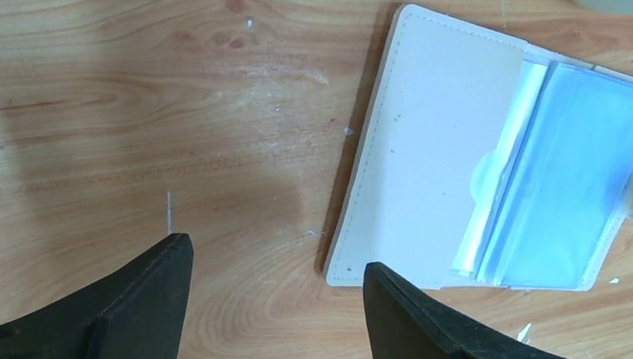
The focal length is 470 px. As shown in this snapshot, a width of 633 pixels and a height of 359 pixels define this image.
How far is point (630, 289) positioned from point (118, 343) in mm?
286

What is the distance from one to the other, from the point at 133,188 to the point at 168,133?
0.069ft

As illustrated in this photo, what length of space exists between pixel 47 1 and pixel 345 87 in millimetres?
95

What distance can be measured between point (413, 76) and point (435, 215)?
0.187 ft

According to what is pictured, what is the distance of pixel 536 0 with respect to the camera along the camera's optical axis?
0.624ft

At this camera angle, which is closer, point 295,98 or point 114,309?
point 114,309

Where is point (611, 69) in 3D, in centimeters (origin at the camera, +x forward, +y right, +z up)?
(21.8, 12.7, 4.7)

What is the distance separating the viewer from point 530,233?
0.213 m

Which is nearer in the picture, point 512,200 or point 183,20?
point 183,20

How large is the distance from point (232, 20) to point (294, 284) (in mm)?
99

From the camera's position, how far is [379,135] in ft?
0.563

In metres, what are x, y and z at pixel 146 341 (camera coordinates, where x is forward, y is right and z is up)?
(0.124, -0.047, -0.045)

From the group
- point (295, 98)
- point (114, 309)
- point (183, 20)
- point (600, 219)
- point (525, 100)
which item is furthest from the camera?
point (600, 219)

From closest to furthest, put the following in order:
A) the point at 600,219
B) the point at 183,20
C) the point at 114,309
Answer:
the point at 114,309
the point at 183,20
the point at 600,219

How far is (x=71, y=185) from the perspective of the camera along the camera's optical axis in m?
0.138

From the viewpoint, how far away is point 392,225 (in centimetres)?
18.5

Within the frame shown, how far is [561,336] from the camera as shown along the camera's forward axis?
266 mm

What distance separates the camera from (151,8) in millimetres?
134

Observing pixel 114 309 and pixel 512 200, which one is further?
pixel 512 200

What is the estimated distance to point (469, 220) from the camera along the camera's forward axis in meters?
0.201

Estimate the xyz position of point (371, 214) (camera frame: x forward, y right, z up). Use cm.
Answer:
(18.0, 2.0, -1.4)

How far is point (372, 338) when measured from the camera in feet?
0.436
